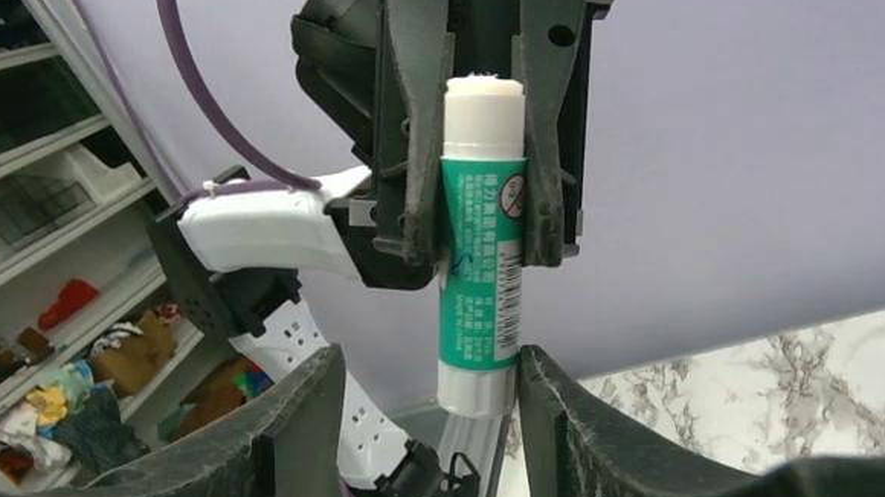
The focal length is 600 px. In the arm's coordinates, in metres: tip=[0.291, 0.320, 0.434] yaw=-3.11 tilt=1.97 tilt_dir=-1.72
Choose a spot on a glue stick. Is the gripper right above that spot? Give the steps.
Glue stick: pixel (484, 160)
Going straight down, the gripper lands at: (431, 359)
Gap right in the image: about 0.032 m
Gap up in the image: about -0.006 m, ignoring height (the point only appears above the landing spot because of the viewpoint)
Image right, in the arm's axes = (cos(yaw), sin(yaw)) = (cos(-3.11), sin(-3.11)) = (-1.000, -0.032)
Image up, in the arm's axes = (-sin(yaw), cos(yaw)) = (0.032, -1.000)
Move = gap right * image right + gap up * image up = 0.032 * (-1.000, -0.032) + (-0.006) * (0.032, -1.000) = (-0.032, 0.005) m
Target = tip + move = (0.291, 0.320) + (-0.032, 0.005) = (0.259, 0.325) m
Length of the move = sqrt((-0.032)^2 + 0.005^2) = 0.032 m
Lined up (within 0.02 m)? 0.032 >= 0.02, so no
